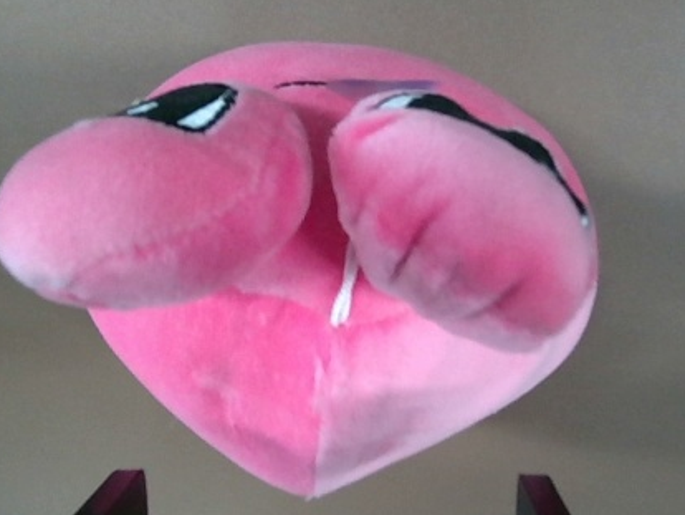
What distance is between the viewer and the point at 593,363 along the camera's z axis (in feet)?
1.006

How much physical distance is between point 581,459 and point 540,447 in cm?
2.3

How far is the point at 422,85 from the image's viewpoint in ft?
0.840

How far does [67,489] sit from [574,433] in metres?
0.273

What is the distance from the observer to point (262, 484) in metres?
0.344

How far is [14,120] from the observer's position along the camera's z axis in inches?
11.74

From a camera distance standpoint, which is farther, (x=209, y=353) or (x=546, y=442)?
(x=546, y=442)

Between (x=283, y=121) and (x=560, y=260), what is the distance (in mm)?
55

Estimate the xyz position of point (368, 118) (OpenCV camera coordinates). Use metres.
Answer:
(0.005, -0.025, 0.113)

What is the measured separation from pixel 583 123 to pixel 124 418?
0.269m

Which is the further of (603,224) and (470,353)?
(603,224)

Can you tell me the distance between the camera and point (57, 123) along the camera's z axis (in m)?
0.297

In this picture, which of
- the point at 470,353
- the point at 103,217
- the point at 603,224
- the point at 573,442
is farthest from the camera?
the point at 573,442

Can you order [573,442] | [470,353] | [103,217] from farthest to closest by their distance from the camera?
1. [573,442]
2. [470,353]
3. [103,217]

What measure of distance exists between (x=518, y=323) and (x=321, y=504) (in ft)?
0.888

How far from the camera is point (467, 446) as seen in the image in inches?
12.84

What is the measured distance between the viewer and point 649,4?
0.846 ft

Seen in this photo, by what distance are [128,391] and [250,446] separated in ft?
0.585

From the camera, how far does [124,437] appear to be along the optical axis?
1.126 feet

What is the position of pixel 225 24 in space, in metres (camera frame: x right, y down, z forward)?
(-0.050, -0.100, 0.277)

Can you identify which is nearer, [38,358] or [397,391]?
[397,391]

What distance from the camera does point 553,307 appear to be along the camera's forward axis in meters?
0.105

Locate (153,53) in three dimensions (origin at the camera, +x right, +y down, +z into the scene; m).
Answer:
(-0.082, -0.089, 0.284)
